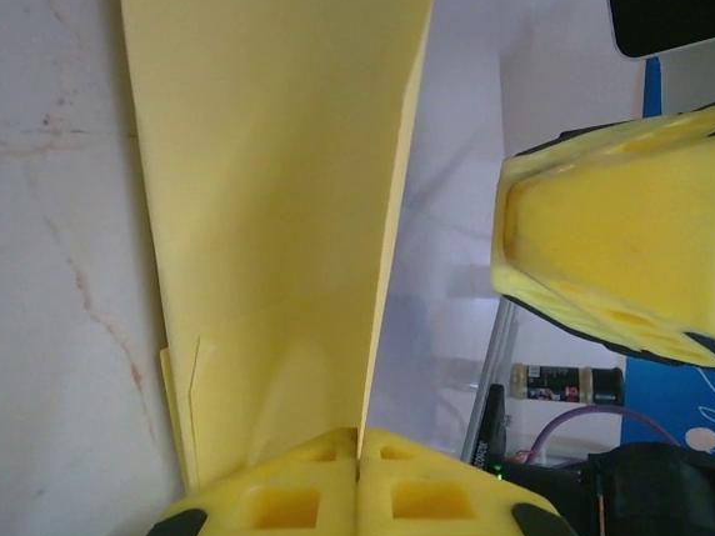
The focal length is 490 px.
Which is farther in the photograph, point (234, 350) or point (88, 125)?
point (234, 350)

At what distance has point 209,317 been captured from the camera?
0.266ft

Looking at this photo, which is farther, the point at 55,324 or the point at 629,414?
the point at 629,414

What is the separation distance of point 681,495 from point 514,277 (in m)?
0.273

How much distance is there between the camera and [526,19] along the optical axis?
0.485 meters

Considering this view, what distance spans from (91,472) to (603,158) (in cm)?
9.7

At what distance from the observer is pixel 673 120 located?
9.8 centimetres

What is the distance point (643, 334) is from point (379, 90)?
0.071 meters

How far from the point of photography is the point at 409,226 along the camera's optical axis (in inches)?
7.76

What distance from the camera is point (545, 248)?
87 mm

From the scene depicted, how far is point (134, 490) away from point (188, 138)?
54 millimetres

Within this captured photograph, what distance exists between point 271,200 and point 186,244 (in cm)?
1.8

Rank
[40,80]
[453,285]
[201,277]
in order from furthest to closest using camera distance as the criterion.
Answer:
1. [453,285]
2. [201,277]
3. [40,80]

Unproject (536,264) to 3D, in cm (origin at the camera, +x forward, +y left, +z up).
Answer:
(8.7, -3.2, 0.1)

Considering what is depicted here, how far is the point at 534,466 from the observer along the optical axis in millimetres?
344

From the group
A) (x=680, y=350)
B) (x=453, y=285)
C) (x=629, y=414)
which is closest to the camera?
(x=680, y=350)

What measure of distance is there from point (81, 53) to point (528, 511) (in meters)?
0.083

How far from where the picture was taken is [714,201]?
0.264 feet

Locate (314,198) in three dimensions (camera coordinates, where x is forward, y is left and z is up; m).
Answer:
(0.093, 0.008, 0.013)

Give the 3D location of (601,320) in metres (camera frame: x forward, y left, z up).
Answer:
(0.100, -0.050, -0.011)

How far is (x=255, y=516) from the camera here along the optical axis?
6.9 centimetres

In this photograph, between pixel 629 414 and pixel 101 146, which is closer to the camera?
pixel 101 146

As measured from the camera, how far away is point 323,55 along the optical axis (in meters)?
0.088
